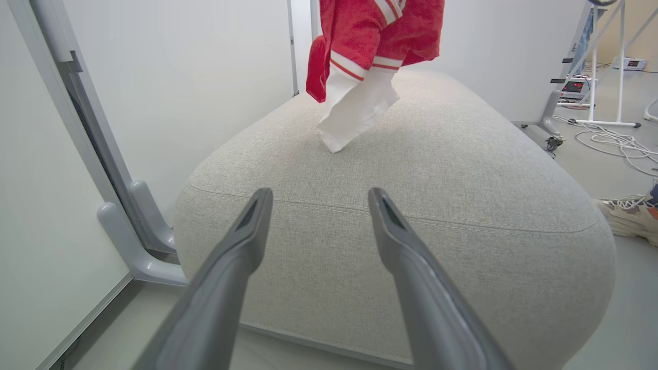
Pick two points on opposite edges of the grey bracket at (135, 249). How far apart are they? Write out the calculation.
Real size ≈ 19.9 cm
Opposite edges: (97, 212), (169, 283)
Size in the image = √((169 - 97)² + (283 - 212)²) = 101 px
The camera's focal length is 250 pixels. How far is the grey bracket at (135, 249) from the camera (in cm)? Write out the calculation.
Depth = focal length × real size / size in the image = 250 × 19.9 / 101 = 49.3 cm
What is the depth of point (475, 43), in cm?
112.1
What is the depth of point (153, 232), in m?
0.58
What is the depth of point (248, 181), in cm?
31.7
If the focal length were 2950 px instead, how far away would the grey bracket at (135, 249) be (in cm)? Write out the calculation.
Depth = focal length × real size / size in the image = 2950 × 19.9 / 101 = 581.2 cm
